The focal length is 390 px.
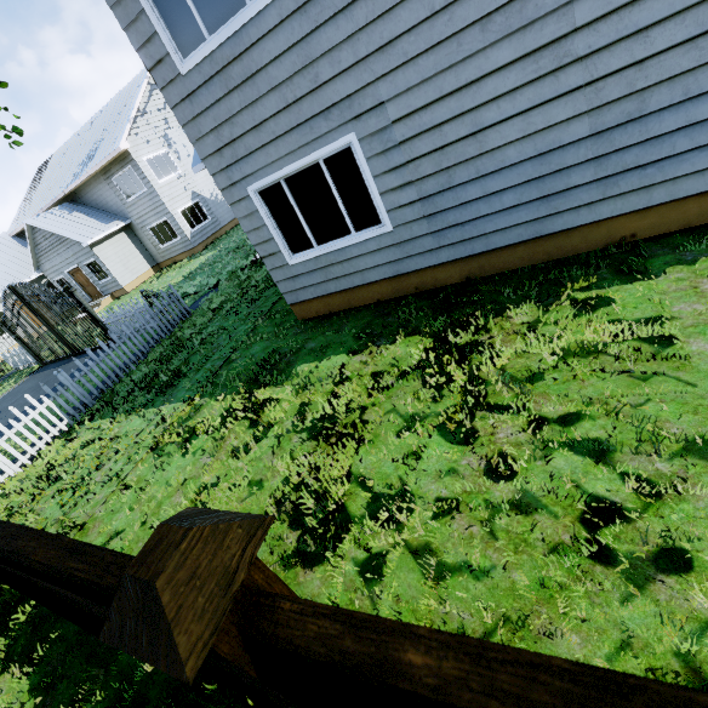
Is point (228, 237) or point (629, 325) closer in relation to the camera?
point (629, 325)

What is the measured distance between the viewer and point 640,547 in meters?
2.44

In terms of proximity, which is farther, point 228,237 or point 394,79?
point 228,237

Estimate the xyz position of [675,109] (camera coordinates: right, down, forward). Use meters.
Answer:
(3.24, -2.46, 4.04)

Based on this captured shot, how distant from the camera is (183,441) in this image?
19.3ft

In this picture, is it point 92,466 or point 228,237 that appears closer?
point 92,466

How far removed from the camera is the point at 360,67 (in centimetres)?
462

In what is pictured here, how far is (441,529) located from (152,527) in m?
3.53

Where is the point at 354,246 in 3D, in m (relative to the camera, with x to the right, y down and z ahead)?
(0.00, -1.70, 6.15)

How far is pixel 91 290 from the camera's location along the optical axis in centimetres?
2386

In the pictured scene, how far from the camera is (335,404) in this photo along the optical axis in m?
4.87

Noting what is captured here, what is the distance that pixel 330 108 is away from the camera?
5001 mm

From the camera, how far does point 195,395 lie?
7036mm

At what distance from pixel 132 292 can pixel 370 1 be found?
2204cm

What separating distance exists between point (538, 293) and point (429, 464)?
2.78 metres

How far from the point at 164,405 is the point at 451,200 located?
6.15m

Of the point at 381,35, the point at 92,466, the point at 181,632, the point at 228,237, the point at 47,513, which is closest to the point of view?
the point at 181,632

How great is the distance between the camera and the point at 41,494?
661 centimetres

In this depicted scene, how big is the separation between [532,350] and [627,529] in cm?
200

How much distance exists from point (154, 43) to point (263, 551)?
651 cm

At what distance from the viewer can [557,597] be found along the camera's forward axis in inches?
94.8

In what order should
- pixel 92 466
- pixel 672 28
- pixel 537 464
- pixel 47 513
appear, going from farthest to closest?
1. pixel 92 466
2. pixel 47 513
3. pixel 672 28
4. pixel 537 464

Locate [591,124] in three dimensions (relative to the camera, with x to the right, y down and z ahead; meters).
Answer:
(2.56, -2.49, 4.31)
